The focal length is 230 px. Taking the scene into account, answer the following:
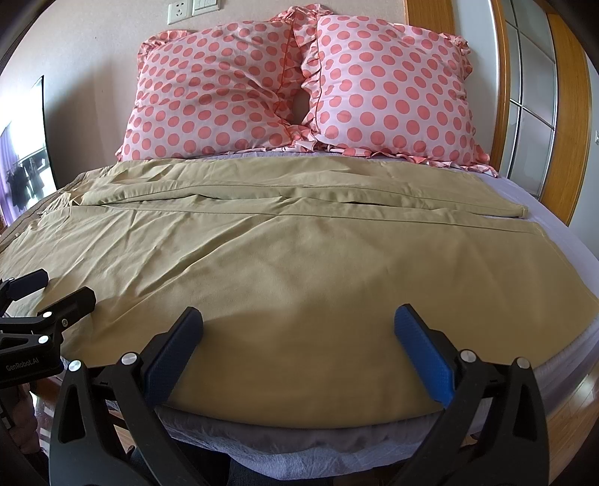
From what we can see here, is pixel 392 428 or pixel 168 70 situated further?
pixel 168 70

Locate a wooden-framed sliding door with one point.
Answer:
[539,94]

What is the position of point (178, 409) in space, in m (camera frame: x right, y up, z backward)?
(-0.053, -0.073, -0.071)

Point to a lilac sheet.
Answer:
(560,234)

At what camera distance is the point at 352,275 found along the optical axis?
0.455ft

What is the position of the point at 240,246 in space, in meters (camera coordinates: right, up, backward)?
(-0.043, -0.002, -0.165)

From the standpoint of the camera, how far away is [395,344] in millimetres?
98

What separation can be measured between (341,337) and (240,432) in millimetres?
65

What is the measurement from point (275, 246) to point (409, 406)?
13.1 centimetres

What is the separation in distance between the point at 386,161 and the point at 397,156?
0.067 metres

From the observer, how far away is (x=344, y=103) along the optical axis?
37.2cm

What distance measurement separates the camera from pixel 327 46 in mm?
360

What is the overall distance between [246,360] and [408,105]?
17.90 inches

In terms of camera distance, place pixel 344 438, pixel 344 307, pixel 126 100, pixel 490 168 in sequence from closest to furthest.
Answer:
1. pixel 344 438
2. pixel 344 307
3. pixel 490 168
4. pixel 126 100

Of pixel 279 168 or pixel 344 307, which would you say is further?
pixel 279 168

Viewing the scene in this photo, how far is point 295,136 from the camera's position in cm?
43.6

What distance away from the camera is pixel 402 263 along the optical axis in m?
0.146

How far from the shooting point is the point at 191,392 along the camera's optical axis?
78 millimetres

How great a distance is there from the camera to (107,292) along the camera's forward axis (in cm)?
12.2
